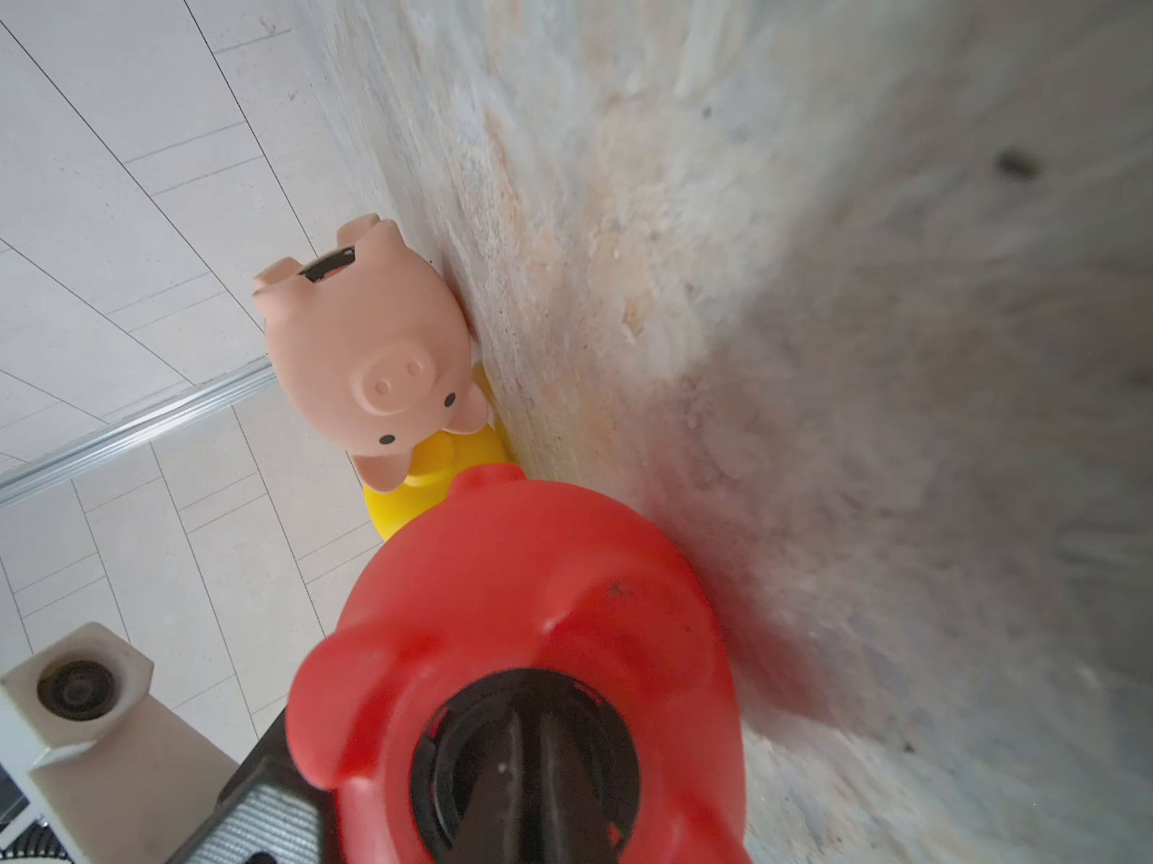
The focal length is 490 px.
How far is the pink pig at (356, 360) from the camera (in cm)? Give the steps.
Actual size ≈ 9.2 cm
Opposite edges: (294, 404), (452, 294)
Apparent size = sqrt((452 - 294)^2 + (404 - 294)^2) = 193 px
Depth = focal length * actual size / apparent size = 490 * 9.2 / 193 = 23.4 cm
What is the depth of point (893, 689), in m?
0.079
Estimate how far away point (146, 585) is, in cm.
73.8
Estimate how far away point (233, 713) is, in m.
0.709
